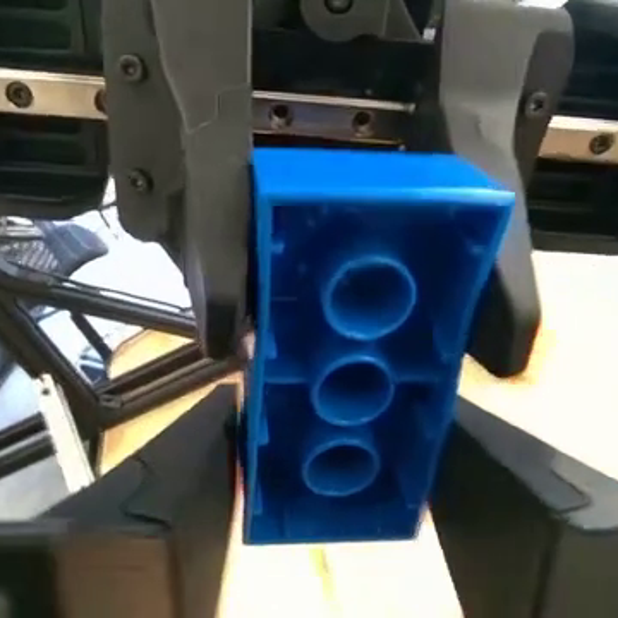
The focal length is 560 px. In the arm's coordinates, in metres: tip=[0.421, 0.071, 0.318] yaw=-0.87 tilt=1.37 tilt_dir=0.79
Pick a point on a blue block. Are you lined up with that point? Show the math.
Blue block: at (380, 222)
Going straight down, the gripper lands at: (332, 405)
Error right in the picture ≈ 0.020 m
Error up in the picture ≈ -0.015 m, after correcting for the viewing angle (in raw pixels, the point is above the landing spot)
Picture right, in the arm's axes = (cos(yaw), sin(yaw)) = (cos(-0.87), sin(-0.87)) = (0.645, -0.764)
Picture up, in the arm's axes = (-sin(yaw), cos(yaw)) = (0.764, 0.645)
Move = error right × picture right + error up × picture up = 0.020 × (0.645, -0.764) + (-0.015) × (0.764, 0.645) = (0.001, -0.025) m
Goal = tip + move = (0.421, 0.071) + (0.001, -0.025) = (0.422, 0.046) m
Length of the move = √(0.001² + (-0.025)²) = 0.025 m
Lined up (within 0.02 m)? 0.025 ≥ 0.02, so no
